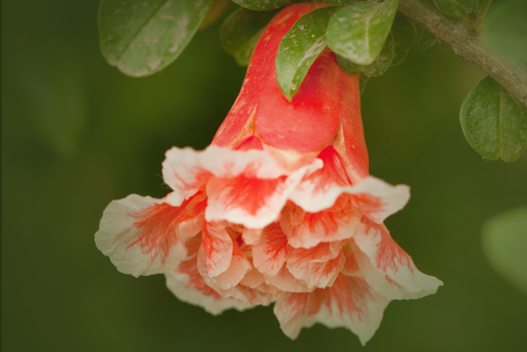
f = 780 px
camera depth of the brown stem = 0.116 meters
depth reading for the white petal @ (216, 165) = 0.108 meters
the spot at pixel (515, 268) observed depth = 0.091 meters
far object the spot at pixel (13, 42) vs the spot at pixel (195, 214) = the spot at pixel (13, 42)
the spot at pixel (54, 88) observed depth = 0.147 meters
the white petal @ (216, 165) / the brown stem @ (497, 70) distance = 0.044 meters
